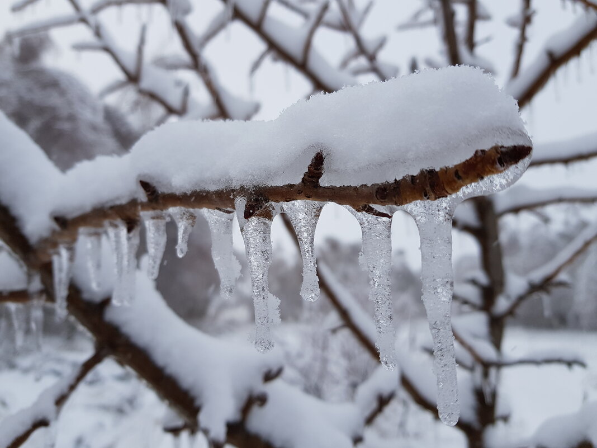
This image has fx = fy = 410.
> how far the knot on branch at column 314, row 170 from the tree branch at column 313, row 192
about 1.1 cm
> Find the depth of the knot on branch at column 314, row 170.
about 14.8 cm
> How far away does pixel column 467, row 143 sit from the point where this was shot?
about 12.7 cm
